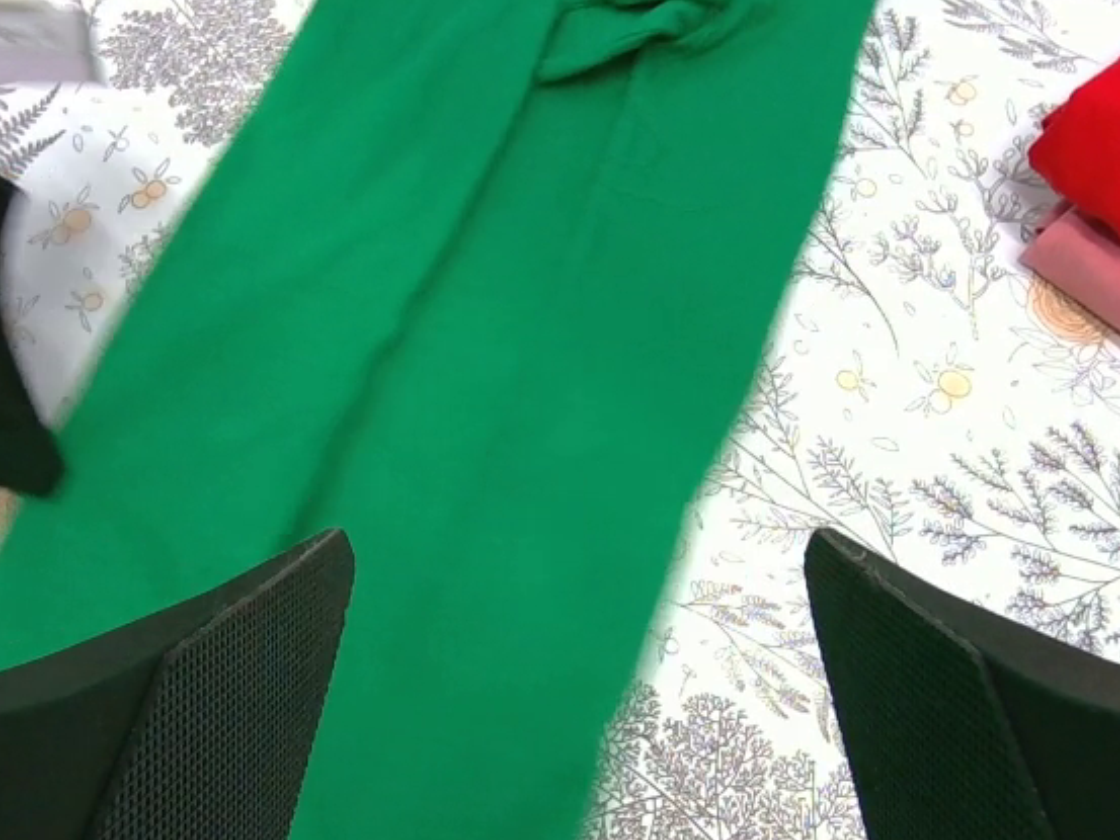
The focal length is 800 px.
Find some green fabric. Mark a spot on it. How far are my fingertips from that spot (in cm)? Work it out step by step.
Where the fingertips would meet: pixel (576, 548), depth ≈ 14.9 cm
Green fabric: pixel (450, 320), depth ≈ 32.5 cm
Forward = object depth − fingertip depth = 32.5 − 14.9 = 17.6 cm
Right of the fingertips ≈ -5.3 cm
Down from the fingertips ≈ -7.0 cm
Straight-line distance = √(forward² + right² + down²) = √(17.6² + (-5.3)² + (-7.0)²) = 19.7 cm
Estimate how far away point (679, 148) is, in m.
0.344
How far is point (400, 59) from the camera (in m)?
0.358
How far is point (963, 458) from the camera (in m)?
0.306
